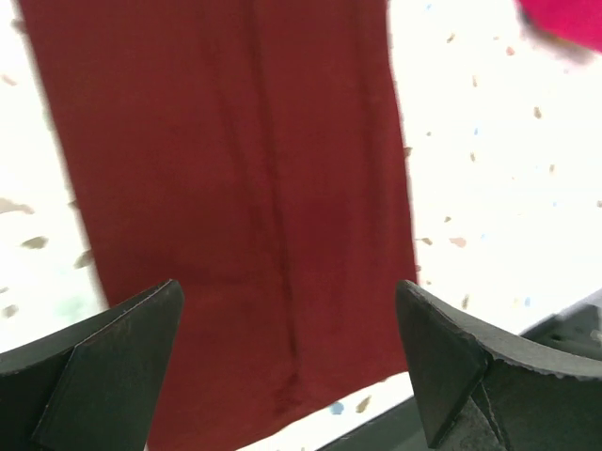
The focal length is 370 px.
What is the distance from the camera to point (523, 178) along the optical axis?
38.2 cm

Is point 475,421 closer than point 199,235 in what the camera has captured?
Yes

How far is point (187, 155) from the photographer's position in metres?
0.23

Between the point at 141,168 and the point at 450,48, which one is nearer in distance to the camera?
the point at 141,168

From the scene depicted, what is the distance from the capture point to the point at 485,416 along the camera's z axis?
2.98 inches

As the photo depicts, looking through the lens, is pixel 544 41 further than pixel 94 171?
Yes

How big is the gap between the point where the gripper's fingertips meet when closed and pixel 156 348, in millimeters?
52

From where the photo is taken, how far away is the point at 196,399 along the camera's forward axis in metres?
0.24

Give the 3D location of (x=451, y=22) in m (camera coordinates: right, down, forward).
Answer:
(0.131, -0.187, 0.328)

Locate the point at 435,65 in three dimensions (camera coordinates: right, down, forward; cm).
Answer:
(11.4, -14.5, 32.2)

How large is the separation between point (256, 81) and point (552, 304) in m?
0.40

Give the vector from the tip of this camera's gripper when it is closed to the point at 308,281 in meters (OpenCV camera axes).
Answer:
(0.010, 0.015, 0.127)

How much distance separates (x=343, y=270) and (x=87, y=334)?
8.41 inches

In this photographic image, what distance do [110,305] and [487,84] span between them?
0.37 metres

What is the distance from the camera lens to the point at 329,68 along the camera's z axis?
0.27 metres

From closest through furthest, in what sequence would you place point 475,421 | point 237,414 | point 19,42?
point 475,421 < point 19,42 < point 237,414

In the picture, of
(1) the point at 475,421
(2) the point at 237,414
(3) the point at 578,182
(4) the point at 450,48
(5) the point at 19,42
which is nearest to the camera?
(1) the point at 475,421

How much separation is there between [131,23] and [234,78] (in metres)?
0.07

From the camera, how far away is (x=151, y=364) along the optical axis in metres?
0.12

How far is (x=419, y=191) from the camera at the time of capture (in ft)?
1.05

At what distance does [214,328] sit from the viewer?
9.73 inches

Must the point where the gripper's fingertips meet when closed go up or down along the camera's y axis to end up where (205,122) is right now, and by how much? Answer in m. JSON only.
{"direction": "up", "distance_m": 0.093}

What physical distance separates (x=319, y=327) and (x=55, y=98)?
22.5 centimetres

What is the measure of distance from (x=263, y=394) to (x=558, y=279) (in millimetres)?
362

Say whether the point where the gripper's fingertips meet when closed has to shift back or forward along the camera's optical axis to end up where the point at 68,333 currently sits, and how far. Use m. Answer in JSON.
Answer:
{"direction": "back", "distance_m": 0.058}

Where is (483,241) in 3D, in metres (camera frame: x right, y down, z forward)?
(0.174, 0.013, 0.360)

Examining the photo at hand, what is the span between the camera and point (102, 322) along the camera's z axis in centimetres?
9.8
